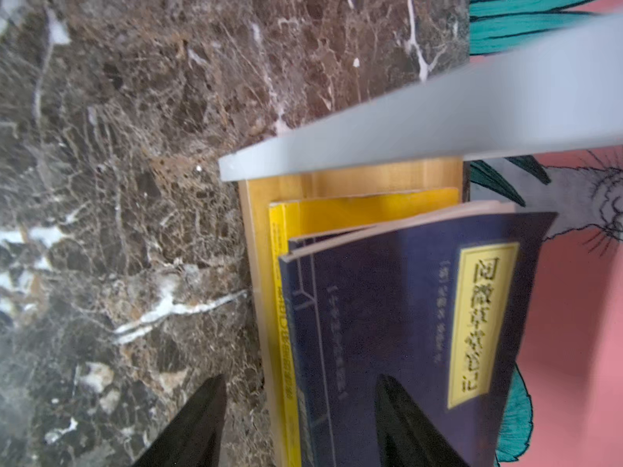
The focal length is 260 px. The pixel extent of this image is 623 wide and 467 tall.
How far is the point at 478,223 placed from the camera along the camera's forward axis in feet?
0.411

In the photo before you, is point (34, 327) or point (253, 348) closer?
point (34, 327)

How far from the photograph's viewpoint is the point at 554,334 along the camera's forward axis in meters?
0.304

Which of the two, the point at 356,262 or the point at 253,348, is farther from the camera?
the point at 253,348

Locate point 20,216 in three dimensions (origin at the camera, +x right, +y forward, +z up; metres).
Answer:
(-0.121, 0.103, 0.007)

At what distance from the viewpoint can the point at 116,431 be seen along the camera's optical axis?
0.420 ft

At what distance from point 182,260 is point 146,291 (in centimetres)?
2.3

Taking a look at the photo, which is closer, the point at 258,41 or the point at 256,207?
the point at 256,207

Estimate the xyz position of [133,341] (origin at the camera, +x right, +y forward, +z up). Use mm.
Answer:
(-92, 130, -53)

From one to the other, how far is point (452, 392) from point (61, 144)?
22.5cm

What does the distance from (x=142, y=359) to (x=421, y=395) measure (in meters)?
0.149

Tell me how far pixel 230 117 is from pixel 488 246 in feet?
0.491

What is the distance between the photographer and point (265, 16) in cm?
15.8

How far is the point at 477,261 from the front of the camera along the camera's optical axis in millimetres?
131

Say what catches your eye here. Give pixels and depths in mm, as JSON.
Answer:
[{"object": "navy yellow-label book", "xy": [393, 302], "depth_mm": 119}, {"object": "yellow book", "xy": [352, 210], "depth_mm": 140}]

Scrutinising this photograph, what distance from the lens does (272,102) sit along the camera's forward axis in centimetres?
16.5

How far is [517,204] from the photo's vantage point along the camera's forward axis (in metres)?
0.303

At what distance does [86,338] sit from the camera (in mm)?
118
